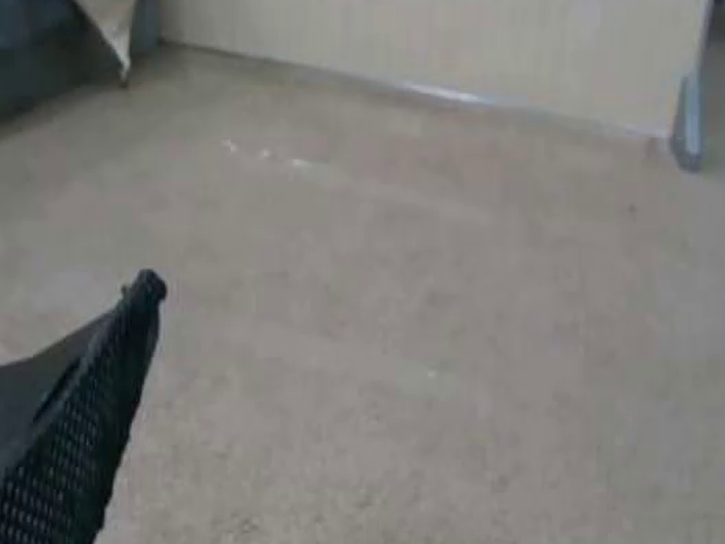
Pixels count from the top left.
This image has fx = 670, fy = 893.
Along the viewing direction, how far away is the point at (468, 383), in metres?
0.693 m

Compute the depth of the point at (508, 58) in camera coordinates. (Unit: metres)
1.368 m

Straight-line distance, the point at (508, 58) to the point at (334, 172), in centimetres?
47.8 cm

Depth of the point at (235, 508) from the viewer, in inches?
21.6 in

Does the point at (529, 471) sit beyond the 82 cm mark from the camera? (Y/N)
N

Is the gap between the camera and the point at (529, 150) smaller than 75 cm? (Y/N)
N

